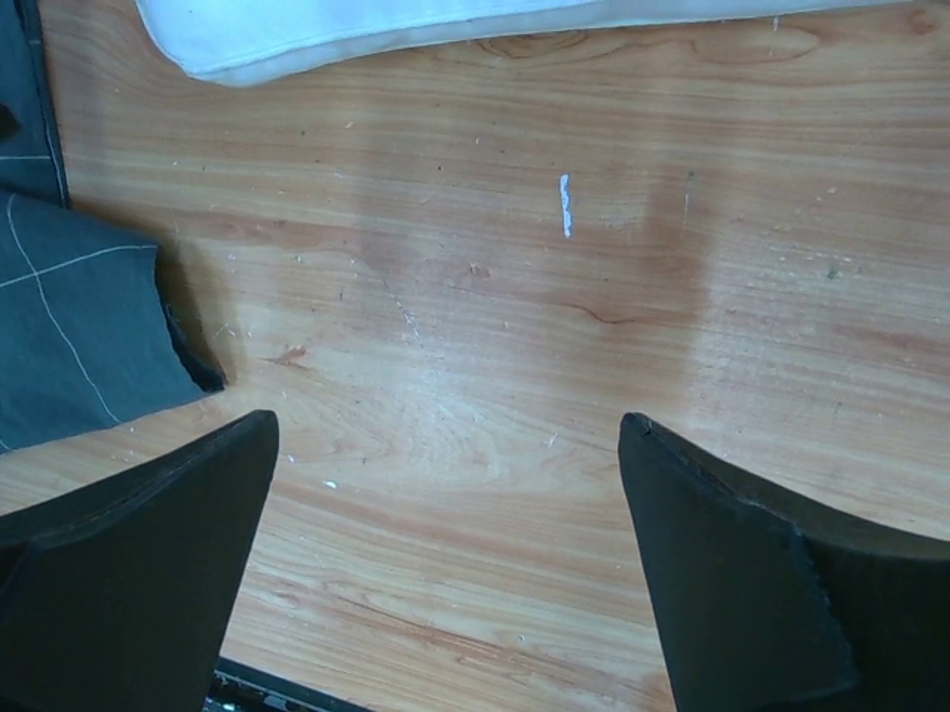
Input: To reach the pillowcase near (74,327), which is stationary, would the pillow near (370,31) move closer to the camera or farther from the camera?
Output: farther
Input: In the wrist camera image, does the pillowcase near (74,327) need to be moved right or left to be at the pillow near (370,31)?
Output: right
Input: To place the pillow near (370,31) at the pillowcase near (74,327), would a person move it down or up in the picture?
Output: down
